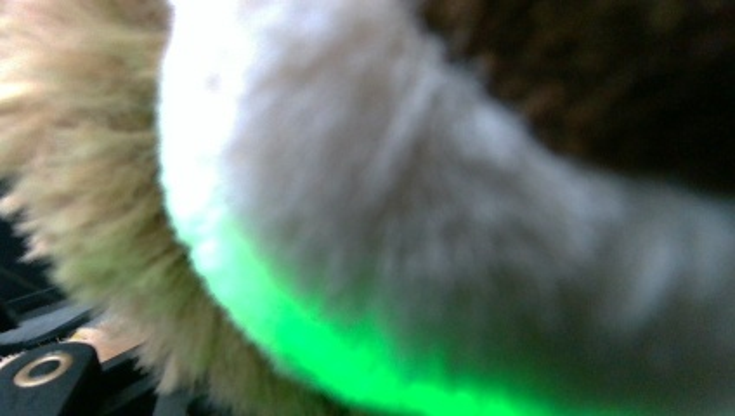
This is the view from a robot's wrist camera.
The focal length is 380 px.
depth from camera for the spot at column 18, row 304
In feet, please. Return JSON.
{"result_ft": 5}

